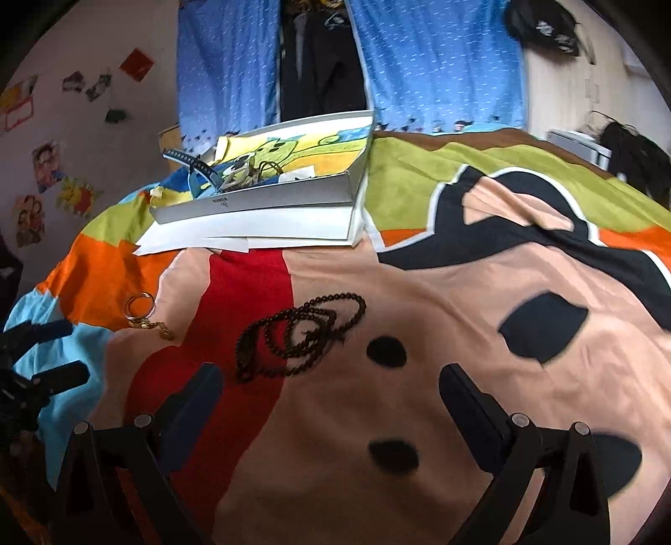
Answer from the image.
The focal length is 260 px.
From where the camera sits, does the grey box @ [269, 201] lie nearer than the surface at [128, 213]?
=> Yes.
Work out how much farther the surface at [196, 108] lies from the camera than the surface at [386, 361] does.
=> ~0.771 m.
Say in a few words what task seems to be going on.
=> Tidying small items on a bed
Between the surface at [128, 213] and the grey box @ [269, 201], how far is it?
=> ~0.471 m.
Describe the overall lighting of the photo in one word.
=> Dim
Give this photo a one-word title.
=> Bedroom
